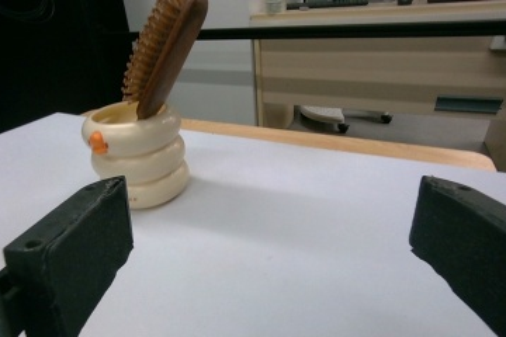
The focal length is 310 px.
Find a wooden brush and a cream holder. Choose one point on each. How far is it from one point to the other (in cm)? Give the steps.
Wooden brush: at (169, 32), depth ≈ 25.8 cm
Cream holder: at (137, 145), depth ≈ 29.7 cm
Gap across the image ≈ 10.1 cm
Depth gap = 29.7 - 25.8 = 3.9 cm
Straight-line distance = √(gap across the image² + depth gap²) = √(10.1² + 3.9²) = 10.8 cm
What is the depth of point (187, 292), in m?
0.24
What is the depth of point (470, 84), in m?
1.17
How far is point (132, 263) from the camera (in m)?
0.27
